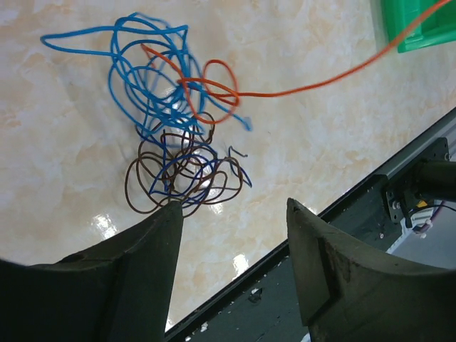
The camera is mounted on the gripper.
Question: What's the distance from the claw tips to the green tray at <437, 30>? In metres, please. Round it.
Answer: Around 0.41 m, I'd say.

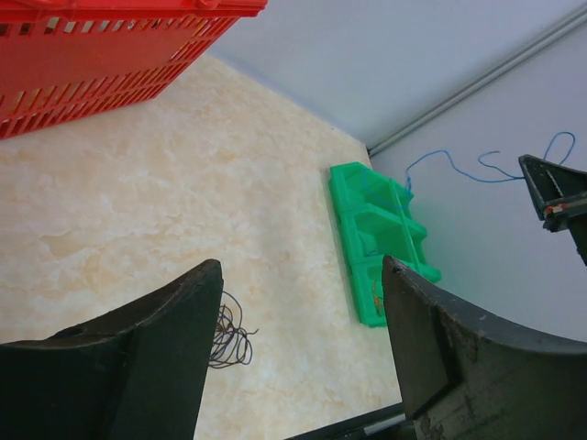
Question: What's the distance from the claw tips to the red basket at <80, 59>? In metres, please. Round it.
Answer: Around 0.31 m, I'd say.

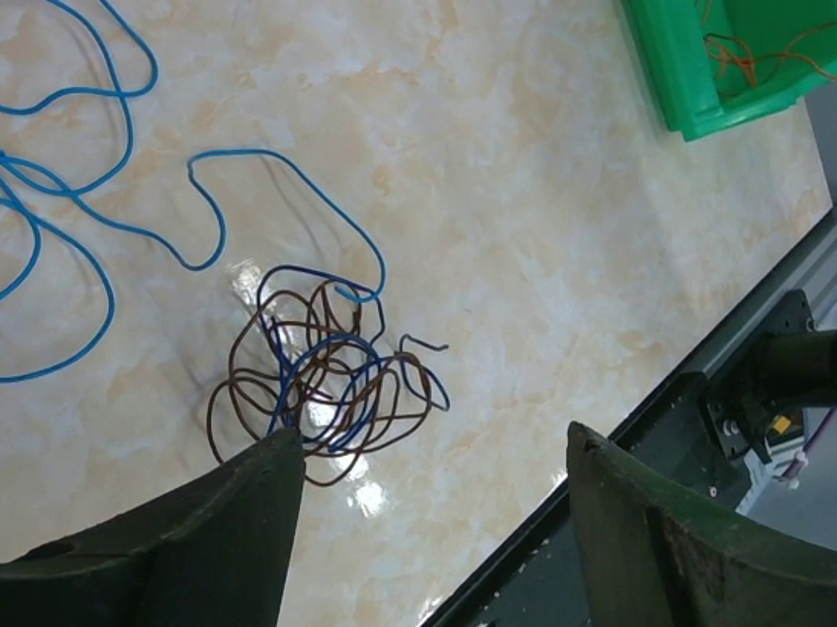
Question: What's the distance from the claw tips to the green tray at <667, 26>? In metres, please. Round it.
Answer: Around 0.39 m, I'd say.

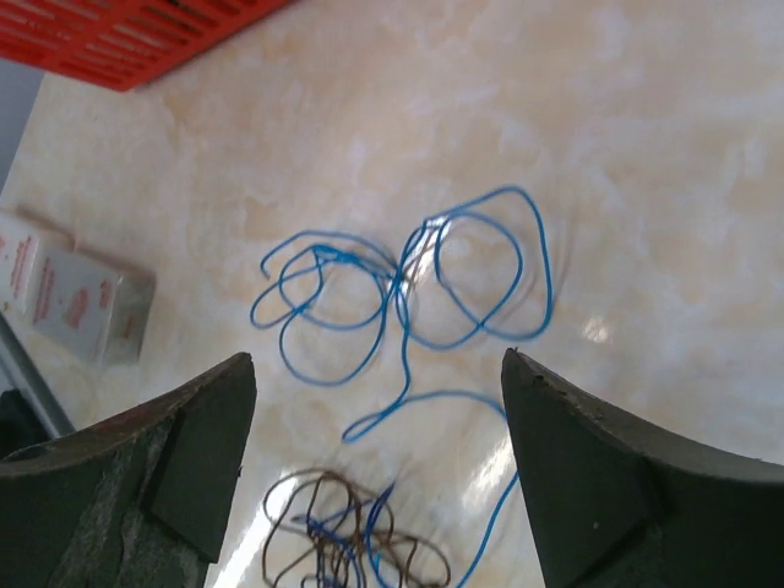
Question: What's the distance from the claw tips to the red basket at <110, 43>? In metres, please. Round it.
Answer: Around 0.30 m, I'd say.

